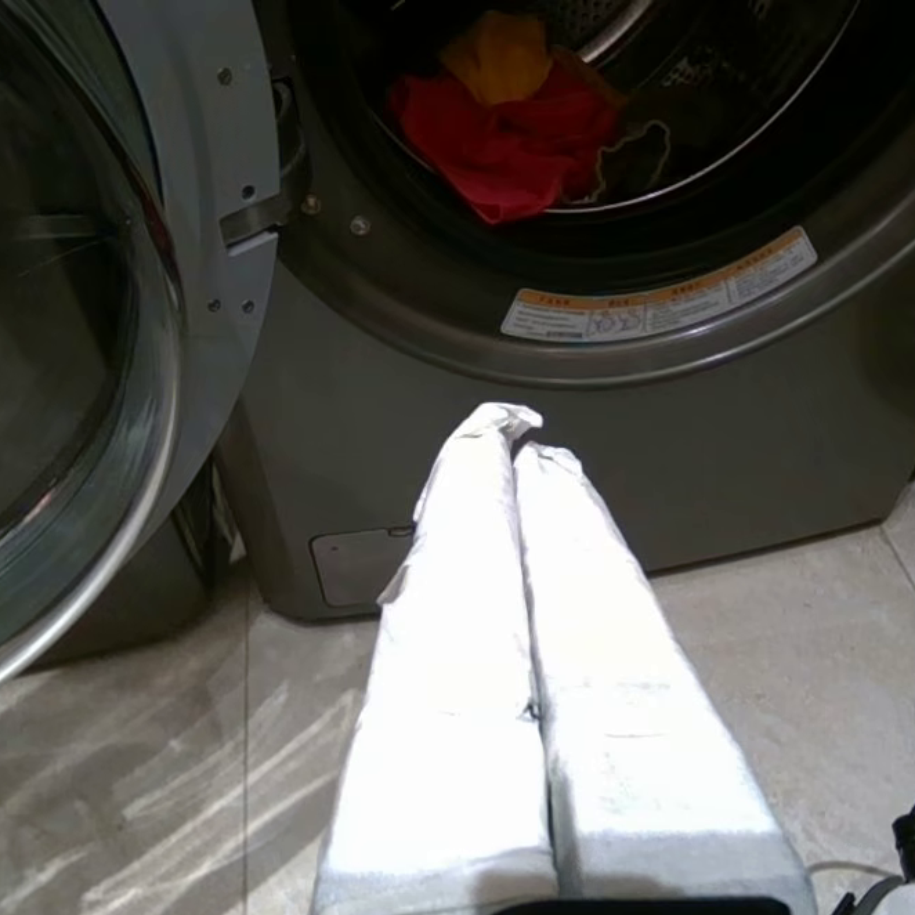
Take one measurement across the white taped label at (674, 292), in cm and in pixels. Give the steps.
Real size ≈ 23.5 cm
Endpoints: (503, 331), (818, 260)
Apparent size = √((818 − 503)² + (331 − 260)²) = 323 px
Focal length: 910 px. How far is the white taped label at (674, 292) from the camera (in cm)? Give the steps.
Distance = focal length × real size ÷ apparent size = 910 × 23.5 ÷ 323 = 66.2 cm
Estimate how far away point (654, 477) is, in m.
0.774
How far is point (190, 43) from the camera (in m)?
0.405
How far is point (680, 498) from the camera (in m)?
0.806
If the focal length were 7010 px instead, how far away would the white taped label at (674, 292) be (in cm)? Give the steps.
Distance = focal length × real size ÷ apparent size = 7010 × 23.5 ÷ 323 = 510.0 cm
